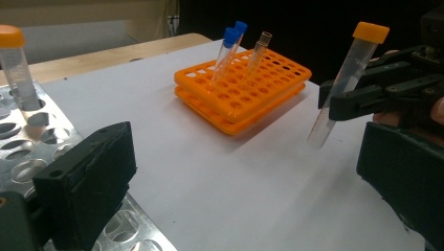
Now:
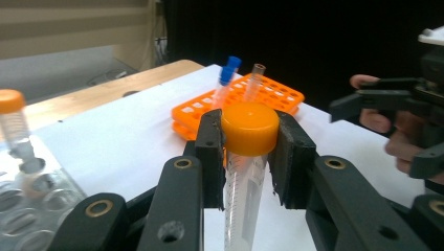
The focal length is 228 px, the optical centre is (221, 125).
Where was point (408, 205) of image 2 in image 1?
hidden
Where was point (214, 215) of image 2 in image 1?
[208, 176]
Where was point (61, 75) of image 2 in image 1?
[73, 48]
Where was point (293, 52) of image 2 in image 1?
[307, 36]
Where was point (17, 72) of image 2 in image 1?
[31, 42]
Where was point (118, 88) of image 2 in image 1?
[125, 54]
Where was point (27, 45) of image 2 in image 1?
[41, 14]
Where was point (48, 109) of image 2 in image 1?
[55, 68]
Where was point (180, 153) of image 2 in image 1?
[180, 117]
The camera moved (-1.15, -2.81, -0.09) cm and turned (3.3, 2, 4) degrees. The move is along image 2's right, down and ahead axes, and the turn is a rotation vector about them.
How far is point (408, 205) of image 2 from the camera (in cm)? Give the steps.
Same point in image 1: hidden, so can't triangulate
Depth by eye ≈ 31.7 cm
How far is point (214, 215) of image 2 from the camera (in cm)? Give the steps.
Same point in image 1: (208, 176)
Lens distortion: small
With the camera's turn undone = (208, 176) rotated by (-3.3, -2, -4) degrees = (204, 191)
Disparity in y = 191 - 215 = -24 px
Pixels from centre = 191 - 125 = 66 px
Depth = (focal length × move down - pixels from centre × move ahead) / disparity = (228 × (-2.81) - 66 × (-0.09)) / (-24) = (-640.68 - (-5.94)) / (-24) = -634.74 / (-24) = 26.4 cm
